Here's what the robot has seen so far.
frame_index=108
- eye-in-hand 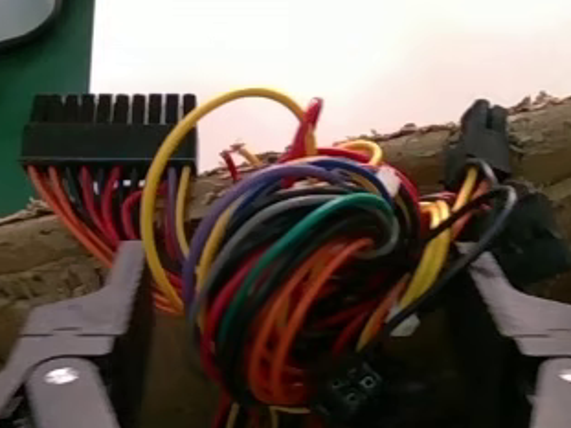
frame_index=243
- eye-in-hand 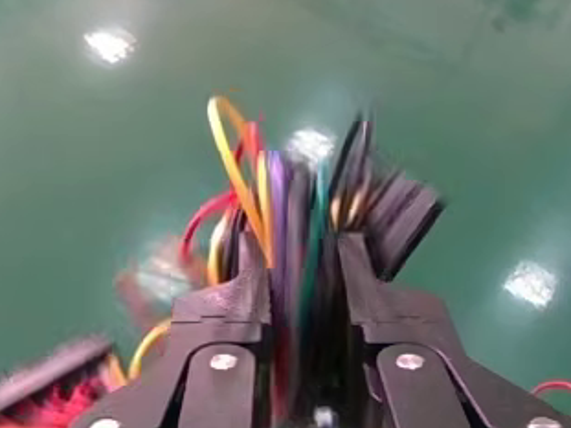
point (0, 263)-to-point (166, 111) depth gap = 0.58m.
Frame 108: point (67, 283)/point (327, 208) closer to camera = Point (327, 208).
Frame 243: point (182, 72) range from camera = 2.36m.
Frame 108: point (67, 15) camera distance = 1.97m.
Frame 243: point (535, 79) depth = 2.91m.
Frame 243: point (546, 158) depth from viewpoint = 2.49m.
